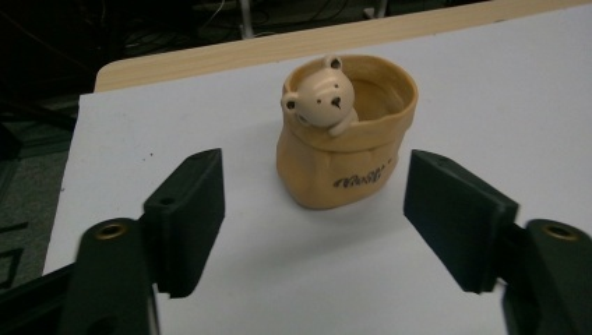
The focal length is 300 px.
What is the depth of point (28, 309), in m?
0.061
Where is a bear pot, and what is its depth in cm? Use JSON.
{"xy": [348, 131], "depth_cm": 17.1}
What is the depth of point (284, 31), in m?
1.662
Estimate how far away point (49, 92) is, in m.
1.153
